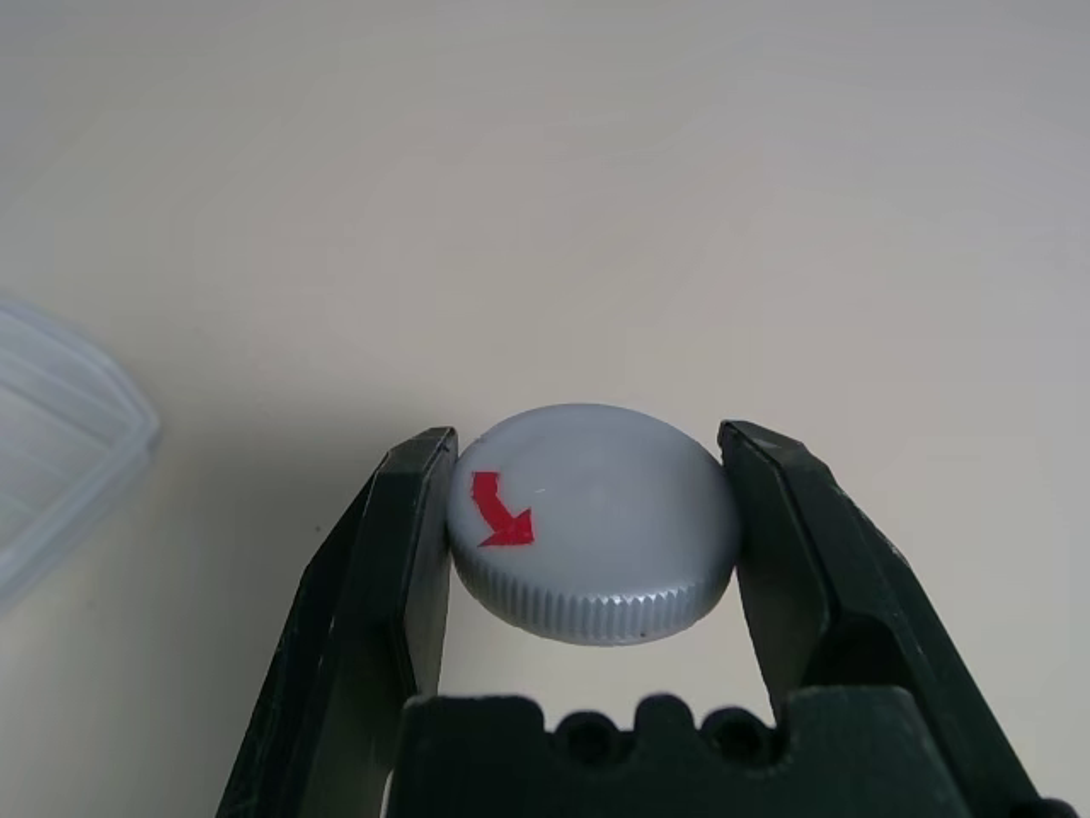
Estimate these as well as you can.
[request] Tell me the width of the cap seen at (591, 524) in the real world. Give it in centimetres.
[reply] 4.6 centimetres
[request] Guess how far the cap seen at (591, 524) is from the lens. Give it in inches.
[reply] 4.1 inches
